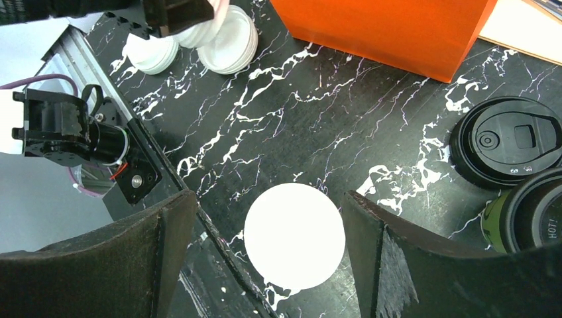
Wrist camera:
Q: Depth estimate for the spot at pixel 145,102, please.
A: ~47.5 centimetres
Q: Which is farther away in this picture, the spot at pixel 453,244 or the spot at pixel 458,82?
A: the spot at pixel 458,82
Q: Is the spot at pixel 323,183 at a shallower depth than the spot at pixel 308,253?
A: no
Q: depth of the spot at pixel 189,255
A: ~40.2 centimetres
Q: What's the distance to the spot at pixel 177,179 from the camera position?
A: ~42.8 centimetres
